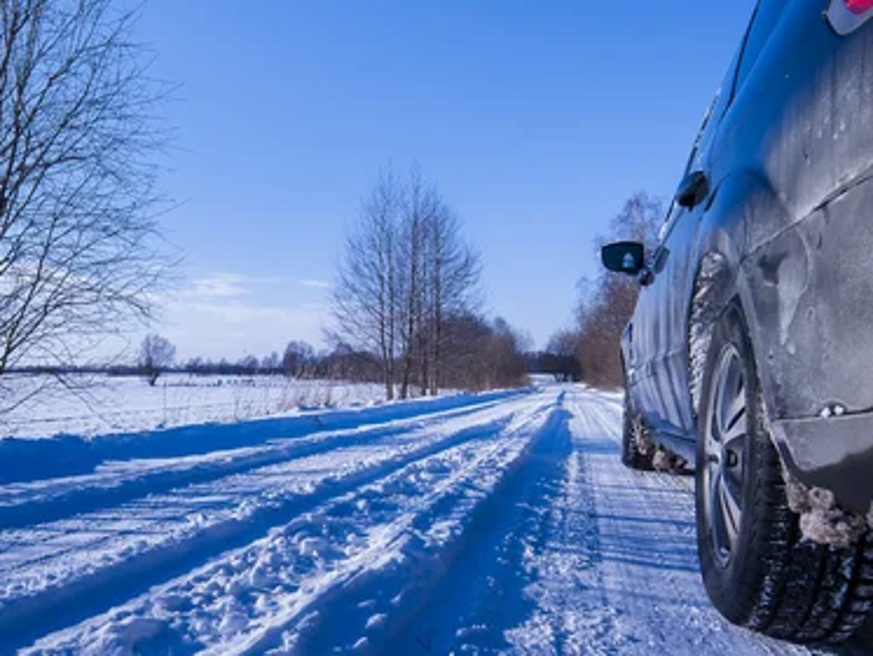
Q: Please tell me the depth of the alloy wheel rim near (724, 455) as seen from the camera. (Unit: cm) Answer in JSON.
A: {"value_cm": 169.6}
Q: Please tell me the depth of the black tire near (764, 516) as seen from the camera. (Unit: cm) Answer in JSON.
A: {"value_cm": 141.1}
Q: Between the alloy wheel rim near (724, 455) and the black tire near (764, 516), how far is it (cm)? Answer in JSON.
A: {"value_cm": 29.5}
